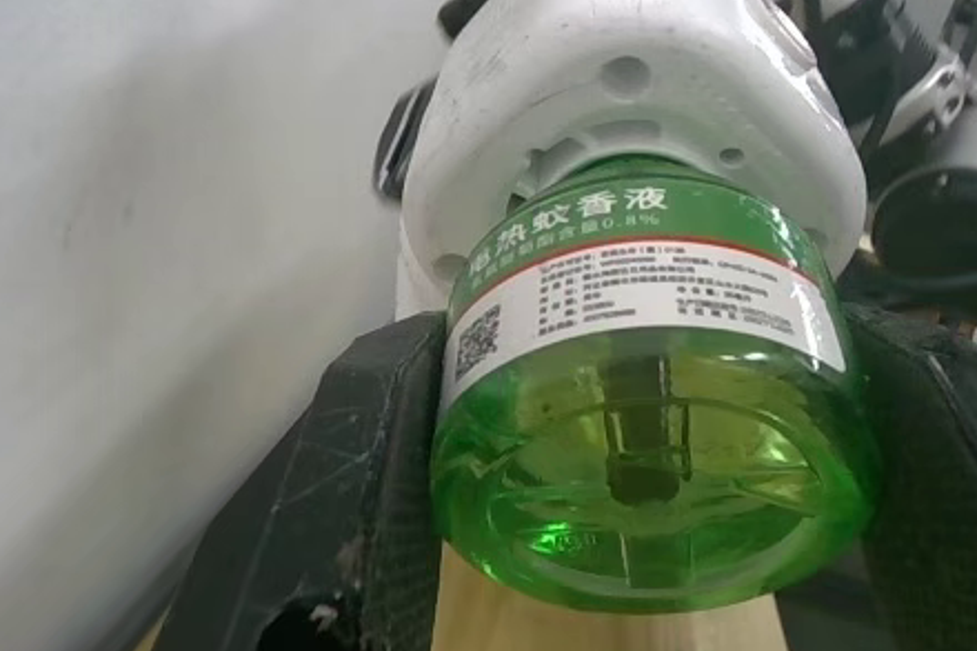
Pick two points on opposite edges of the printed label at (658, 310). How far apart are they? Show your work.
Physical size ≈ 3.5 cm
Edges: (451, 329), (825, 296)
Size in pixels = √((825 - 451)² + (329 - 296)²) = 375 px
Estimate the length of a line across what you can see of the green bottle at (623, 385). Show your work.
Physical size ≈ 3.6 cm
Edges: (445, 385), (858, 385)
Size in pixels = 858 - 445 = 413 px
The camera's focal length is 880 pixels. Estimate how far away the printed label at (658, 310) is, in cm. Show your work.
Depth = focal length × physical size / size in pixels = 880 × 3.5 / 375 = 8.2 cm
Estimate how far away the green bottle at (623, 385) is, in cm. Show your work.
Depth = focal length × physical size / size in pixels = 880 × 3.6 / 413 = 7.7 cm
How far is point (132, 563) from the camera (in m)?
0.389
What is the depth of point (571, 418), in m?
0.074
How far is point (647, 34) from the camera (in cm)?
10.1
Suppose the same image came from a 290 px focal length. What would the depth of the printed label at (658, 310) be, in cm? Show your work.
Depth = focal length × physical size / size in pixels = 290 × 3.5 / 375 = 2.7 cm
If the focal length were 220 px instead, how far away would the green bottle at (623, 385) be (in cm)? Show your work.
Depth = focal length × physical size / size in pixels = 220 × 3.6 / 413 = 1.9 cm
